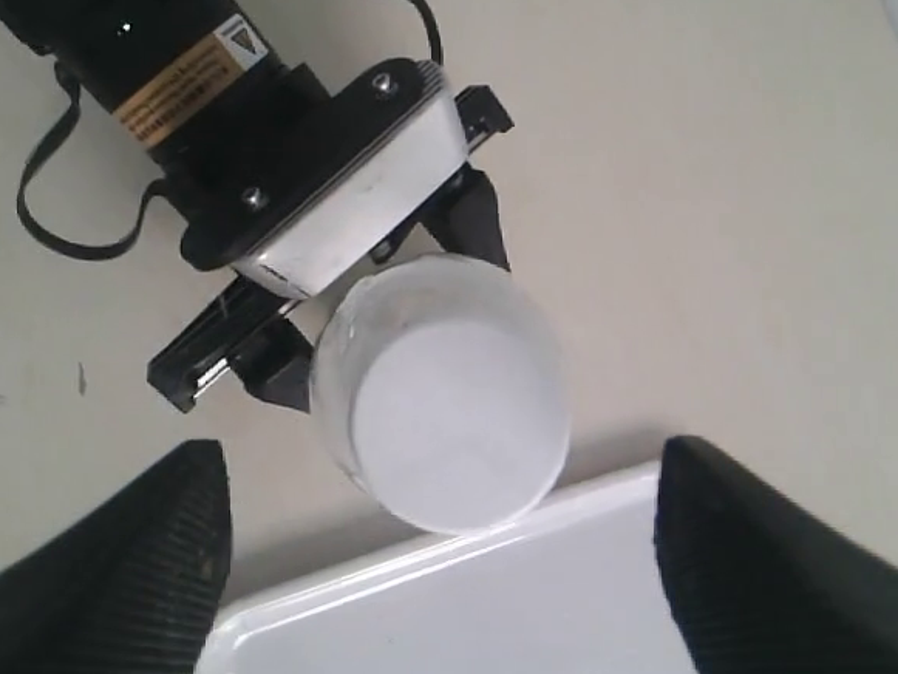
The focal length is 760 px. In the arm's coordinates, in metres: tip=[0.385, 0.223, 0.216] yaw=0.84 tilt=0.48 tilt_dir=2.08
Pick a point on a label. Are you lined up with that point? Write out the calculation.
Label: at (212, 65)
Spot straight below the gripper: (421, 473)
Gap right in the picture ≈ -0.054 m
Gap up in the picture ≈ 0.114 m
Picture right, in the arm's axes = (cos(yaw), sin(yaw)) = (cos(0.84), sin(0.84)) = (0.667, 0.745)
Picture up, in the arm's axes = (-sin(yaw), cos(yaw)) = (-0.745, 0.667)
Move = gap right × picture right + gap up × picture up = -0.054 × (0.667, 0.745) + 0.114 × (-0.745, 0.667) = (-0.121, 0.036) m
Target = tip + move = (0.385, 0.223) + (-0.121, 0.036) = (0.264, 0.259) m
Distance to move = √((-0.121)² + 0.036²) = 0.126 m
Lined up (within 0.02 m)? 0.126 ≥ 0.02, so no
